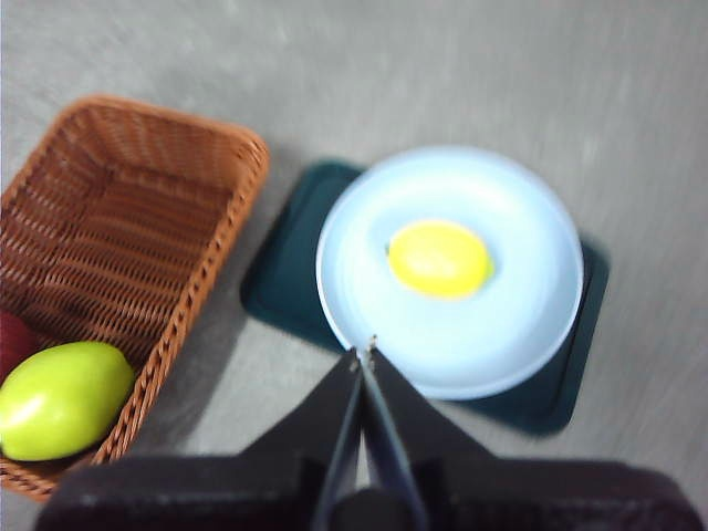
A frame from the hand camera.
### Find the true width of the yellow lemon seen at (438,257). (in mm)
About 72 millimetres

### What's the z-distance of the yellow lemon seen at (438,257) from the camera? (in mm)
About 347 millimetres

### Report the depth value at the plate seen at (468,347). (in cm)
About 36.9 centimetres

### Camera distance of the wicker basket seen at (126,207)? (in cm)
About 43.9 centimetres

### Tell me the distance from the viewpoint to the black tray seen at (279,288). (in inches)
About 15.9 inches

